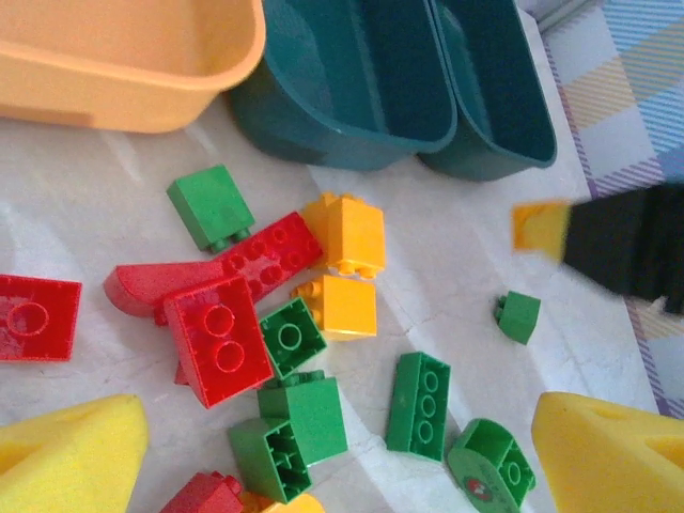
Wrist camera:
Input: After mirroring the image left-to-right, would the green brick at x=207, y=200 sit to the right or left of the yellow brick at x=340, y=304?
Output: Right.
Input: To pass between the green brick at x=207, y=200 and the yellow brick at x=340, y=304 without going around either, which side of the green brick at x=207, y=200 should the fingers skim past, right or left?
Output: Right.
